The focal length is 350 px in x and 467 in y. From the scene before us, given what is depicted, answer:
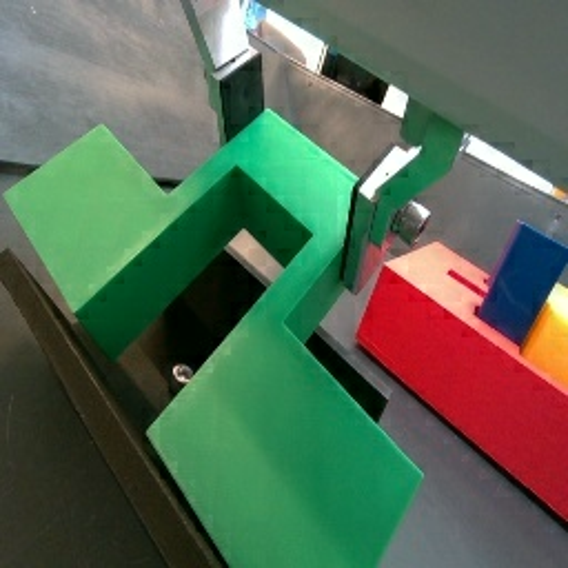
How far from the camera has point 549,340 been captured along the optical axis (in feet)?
0.693

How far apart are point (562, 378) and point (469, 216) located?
315mm

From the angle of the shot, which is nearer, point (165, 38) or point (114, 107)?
point (114, 107)

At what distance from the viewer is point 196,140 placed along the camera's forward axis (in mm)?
393

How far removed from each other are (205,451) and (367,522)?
45 mm

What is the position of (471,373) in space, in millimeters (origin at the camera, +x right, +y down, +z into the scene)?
(125, 44, 222)

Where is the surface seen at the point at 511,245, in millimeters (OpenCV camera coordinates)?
(158, -19, 232)

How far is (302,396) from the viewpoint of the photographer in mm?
101

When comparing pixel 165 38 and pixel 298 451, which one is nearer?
pixel 298 451

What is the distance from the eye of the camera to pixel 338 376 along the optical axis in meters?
0.137

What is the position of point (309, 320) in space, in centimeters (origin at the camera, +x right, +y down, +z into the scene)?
(1.1, 1.0, 12.6)

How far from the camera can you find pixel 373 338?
0.256m

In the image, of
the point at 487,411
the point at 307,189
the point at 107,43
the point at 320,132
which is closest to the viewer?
the point at 307,189

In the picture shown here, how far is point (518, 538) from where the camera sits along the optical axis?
18.1 cm

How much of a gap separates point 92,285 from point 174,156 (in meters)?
0.263

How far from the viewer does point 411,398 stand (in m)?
0.243

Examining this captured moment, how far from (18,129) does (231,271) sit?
200mm

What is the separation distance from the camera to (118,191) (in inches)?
5.53

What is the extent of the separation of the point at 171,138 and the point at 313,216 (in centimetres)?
28.2

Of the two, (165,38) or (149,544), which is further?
(165,38)

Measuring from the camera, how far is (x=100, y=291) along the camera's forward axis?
12.1 centimetres

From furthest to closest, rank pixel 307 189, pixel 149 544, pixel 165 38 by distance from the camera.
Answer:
1. pixel 165 38
2. pixel 307 189
3. pixel 149 544

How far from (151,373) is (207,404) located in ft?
0.197
